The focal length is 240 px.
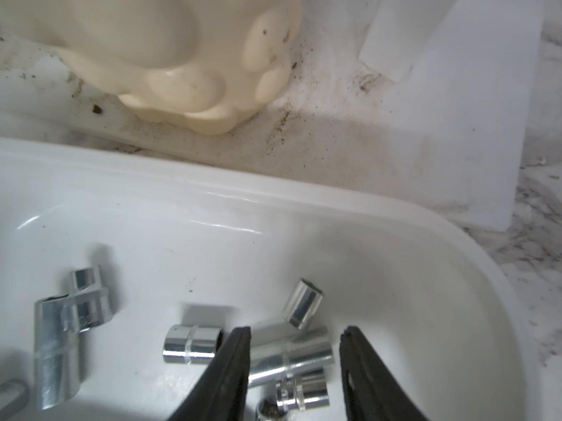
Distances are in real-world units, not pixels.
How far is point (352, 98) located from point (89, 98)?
0.138 metres

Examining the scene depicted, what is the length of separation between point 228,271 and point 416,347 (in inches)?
4.14

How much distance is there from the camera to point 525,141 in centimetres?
13.1

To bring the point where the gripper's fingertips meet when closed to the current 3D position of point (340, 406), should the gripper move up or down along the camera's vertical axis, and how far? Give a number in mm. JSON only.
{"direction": "down", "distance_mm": 47}

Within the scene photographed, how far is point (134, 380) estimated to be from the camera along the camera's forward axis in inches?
5.16

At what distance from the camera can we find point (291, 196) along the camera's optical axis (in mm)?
68

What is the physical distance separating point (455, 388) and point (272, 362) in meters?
0.076

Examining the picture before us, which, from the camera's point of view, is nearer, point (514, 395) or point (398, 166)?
point (514, 395)

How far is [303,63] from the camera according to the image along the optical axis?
0.405ft

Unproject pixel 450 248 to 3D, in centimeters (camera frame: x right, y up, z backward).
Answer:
(4.8, -1.0, -6.6)

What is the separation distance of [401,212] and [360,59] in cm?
9.2

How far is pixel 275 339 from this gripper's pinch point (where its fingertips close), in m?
0.036

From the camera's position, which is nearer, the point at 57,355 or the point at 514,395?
the point at 514,395

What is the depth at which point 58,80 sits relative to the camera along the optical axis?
0.129m

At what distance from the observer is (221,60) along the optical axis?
76mm

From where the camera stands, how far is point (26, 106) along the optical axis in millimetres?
129

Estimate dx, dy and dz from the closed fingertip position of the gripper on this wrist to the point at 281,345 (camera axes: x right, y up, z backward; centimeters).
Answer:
(-0.4, -1.4, -2.6)

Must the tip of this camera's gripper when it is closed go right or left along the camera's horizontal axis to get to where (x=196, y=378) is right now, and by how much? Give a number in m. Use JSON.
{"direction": "left", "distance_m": 0.049}

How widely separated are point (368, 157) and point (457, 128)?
4.7cm

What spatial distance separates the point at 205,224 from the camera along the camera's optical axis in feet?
0.423

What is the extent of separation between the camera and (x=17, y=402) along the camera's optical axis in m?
0.130

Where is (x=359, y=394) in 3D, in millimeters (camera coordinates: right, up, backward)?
(25, -53, -73)

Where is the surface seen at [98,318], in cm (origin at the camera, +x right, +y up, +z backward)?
(-9.3, -5.2, -12.5)

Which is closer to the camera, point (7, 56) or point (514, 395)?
point (514, 395)

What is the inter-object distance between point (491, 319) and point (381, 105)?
0.097m
